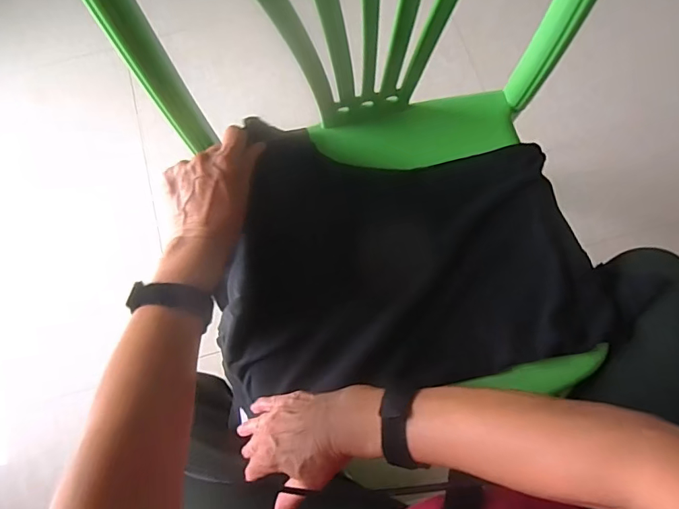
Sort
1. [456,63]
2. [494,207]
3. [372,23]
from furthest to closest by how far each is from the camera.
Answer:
[456,63]
[494,207]
[372,23]

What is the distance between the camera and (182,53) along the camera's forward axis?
113.4 centimetres

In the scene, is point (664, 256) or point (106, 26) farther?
point (664, 256)

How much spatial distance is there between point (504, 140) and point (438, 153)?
0.083 m

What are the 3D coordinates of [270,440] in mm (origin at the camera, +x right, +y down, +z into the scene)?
(-61, 166, 415)

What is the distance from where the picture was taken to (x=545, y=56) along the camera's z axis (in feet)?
1.611

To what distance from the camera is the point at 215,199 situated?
1.390ft

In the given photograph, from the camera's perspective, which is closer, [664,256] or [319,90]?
[319,90]

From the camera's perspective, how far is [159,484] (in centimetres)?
30.7

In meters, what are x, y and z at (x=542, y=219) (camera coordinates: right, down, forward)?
(0.235, -0.040, 0.540)

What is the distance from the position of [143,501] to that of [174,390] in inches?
2.98

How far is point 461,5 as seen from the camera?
1.065 m

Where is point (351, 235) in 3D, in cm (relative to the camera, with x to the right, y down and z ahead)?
(1.4, -2.3, 57.0)

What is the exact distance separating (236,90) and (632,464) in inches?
41.11

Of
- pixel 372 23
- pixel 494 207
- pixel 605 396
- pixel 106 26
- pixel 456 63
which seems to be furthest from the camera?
pixel 456 63

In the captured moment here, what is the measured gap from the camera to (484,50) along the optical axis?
3.581ft

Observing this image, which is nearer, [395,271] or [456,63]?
[395,271]

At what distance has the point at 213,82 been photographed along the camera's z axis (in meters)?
1.088

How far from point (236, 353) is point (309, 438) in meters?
0.151

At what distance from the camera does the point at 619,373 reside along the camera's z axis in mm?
489

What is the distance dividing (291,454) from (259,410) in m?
0.096

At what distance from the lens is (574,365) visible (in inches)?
18.77

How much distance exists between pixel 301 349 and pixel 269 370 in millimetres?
41
